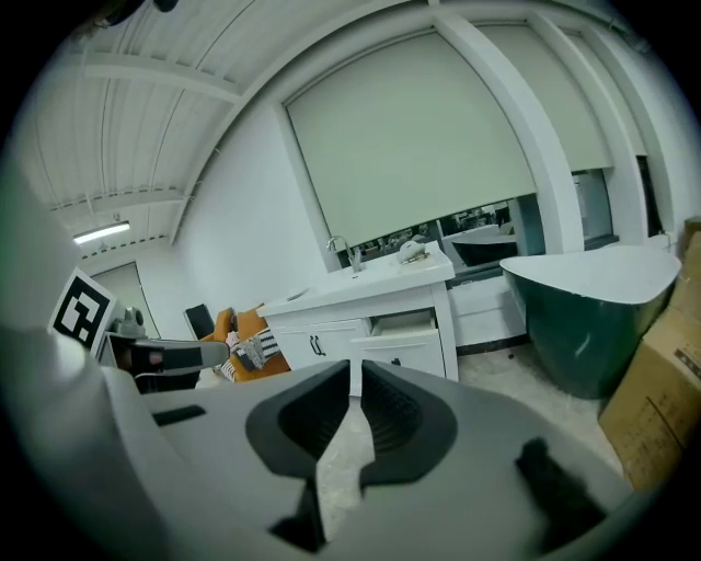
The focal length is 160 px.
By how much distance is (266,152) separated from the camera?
1.17 metres

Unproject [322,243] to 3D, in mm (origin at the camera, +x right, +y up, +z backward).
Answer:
(-240, 294, -1278)

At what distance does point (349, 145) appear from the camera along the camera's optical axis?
3.519ft

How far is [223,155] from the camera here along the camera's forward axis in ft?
4.63

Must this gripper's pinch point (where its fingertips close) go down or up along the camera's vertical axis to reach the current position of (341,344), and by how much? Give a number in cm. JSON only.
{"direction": "down", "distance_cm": 25.6}

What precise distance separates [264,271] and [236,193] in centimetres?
94.0

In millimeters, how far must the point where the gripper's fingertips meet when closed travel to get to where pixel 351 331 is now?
637

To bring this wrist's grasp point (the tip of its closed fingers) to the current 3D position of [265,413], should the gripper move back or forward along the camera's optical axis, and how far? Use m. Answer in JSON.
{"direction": "back", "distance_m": 0.061}

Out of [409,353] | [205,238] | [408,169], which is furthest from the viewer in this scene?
[205,238]

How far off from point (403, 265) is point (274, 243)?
1152 mm

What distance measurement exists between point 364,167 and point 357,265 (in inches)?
29.84

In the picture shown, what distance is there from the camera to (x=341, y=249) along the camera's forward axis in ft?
4.49

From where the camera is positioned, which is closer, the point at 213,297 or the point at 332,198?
the point at 332,198

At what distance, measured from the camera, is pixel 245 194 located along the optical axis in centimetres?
139.4

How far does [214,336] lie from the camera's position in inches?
77.71

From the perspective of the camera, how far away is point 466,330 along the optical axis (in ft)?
3.16

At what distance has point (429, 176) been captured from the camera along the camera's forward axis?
94.2cm

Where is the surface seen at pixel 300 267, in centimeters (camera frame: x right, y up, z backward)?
(-43.8, 10.9, -134.9)

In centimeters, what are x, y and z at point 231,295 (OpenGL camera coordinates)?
(-170.8, -20.3, -202.4)

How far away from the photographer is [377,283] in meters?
0.56

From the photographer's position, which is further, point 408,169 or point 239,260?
point 239,260

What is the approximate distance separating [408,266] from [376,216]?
582mm

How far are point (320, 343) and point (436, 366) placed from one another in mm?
566

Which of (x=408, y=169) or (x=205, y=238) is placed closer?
(x=408, y=169)

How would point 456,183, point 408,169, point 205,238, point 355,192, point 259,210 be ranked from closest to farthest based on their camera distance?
point 456,183
point 408,169
point 355,192
point 259,210
point 205,238

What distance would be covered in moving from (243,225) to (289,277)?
2.669 ft

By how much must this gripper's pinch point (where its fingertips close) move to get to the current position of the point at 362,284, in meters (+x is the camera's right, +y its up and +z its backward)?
(0.040, 0.040, -0.492)
